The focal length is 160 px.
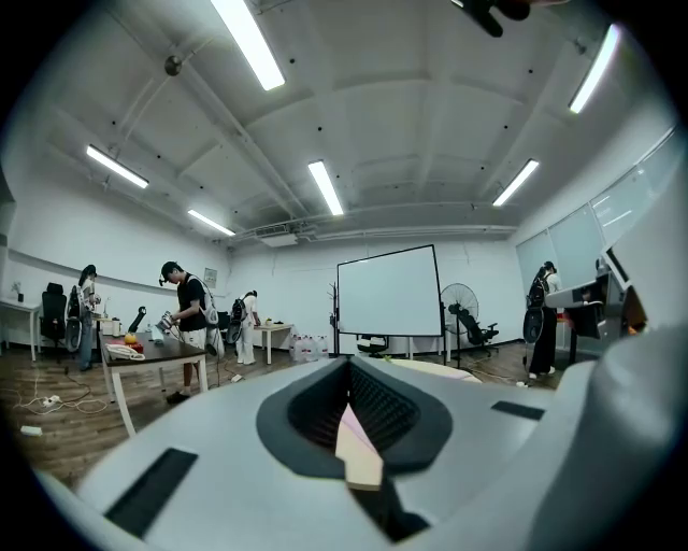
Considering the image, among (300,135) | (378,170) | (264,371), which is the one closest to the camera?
(300,135)

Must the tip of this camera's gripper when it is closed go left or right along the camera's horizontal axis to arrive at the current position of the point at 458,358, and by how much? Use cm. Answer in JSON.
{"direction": "right", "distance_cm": 182.8}

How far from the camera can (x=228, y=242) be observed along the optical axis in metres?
4.461

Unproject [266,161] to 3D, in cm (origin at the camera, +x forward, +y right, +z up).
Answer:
(213.7, -125.7, 186.5)

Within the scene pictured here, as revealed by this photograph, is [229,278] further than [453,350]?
Yes

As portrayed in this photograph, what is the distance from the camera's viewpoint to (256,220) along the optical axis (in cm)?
390.0

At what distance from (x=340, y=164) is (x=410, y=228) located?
189.2 cm

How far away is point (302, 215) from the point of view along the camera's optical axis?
3.830 meters

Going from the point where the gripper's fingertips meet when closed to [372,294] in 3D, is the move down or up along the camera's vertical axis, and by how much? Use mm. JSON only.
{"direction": "down", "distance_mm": 139}

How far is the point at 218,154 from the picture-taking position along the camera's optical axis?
1.871m

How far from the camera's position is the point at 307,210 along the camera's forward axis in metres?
3.853

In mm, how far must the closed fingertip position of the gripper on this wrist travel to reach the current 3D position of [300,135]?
2989

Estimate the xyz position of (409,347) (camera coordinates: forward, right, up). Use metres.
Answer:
(3.181, 1.393, -1.496)

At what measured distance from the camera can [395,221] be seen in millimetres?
3913

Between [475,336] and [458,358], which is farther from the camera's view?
[475,336]

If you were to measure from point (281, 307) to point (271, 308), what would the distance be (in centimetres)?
31.6

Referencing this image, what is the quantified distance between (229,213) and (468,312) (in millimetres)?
5781

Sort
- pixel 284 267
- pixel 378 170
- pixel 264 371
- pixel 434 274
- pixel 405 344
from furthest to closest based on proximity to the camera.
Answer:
1. pixel 284 267
2. pixel 405 344
3. pixel 378 170
4. pixel 264 371
5. pixel 434 274

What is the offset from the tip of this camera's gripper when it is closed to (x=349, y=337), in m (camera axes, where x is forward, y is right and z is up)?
(3.444, 0.125, -1.314)

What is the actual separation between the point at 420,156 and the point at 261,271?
4.796m

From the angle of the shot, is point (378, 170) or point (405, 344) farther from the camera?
point (405, 344)

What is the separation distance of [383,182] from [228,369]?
478.0 centimetres

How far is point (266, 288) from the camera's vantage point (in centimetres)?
429.8

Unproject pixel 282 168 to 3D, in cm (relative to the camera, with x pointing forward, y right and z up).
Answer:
(254.4, -113.8, 200.9)

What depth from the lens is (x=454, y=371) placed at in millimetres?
760

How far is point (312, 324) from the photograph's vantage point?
3.813m

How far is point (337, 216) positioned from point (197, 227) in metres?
3.787
